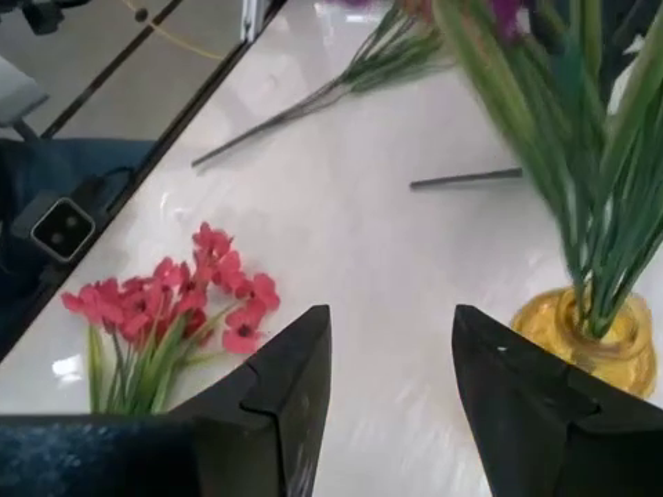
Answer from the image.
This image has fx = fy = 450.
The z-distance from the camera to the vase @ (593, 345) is 17cm.
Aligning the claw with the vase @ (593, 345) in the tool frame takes 8cm right and 4cm down.
